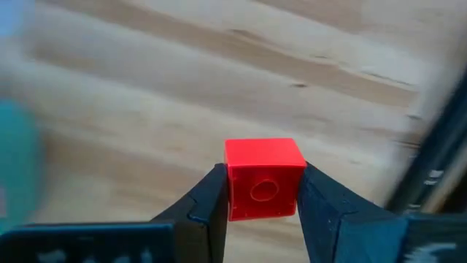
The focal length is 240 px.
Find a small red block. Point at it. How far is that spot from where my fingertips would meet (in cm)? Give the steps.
Where the fingertips would meet: at (260, 172), depth ≈ 10.9 cm
Small red block: at (264, 179), depth ≈ 9.4 cm
Forward = object depth − fingertip depth = 9.4 − 10.9 = -1.5 cm
Right of the fingertips ≈ 0.0 cm
Down from the fingertips ≈ 0.0 cm
Total distance = √(forward² + right² + down²) = √((-1.5)² + 0.0² + 0.0²) = 1.5 cm
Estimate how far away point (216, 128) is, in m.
0.205
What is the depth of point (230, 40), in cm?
18.1
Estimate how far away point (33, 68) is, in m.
0.184
